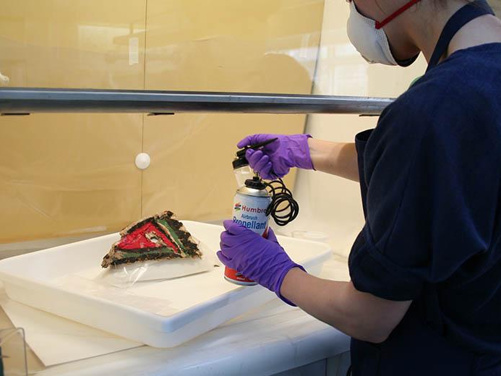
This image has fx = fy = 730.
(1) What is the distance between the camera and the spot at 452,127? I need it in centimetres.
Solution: approximately 103.4 centimetres
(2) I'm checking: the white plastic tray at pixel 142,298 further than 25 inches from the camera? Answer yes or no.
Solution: yes
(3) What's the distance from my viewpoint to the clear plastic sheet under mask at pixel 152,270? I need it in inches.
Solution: approximately 60.2 inches
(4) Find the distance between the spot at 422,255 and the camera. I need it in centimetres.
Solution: approximately 107.5 centimetres
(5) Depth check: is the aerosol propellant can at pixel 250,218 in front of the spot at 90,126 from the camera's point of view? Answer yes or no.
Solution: yes
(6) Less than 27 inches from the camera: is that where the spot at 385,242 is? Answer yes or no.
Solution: no
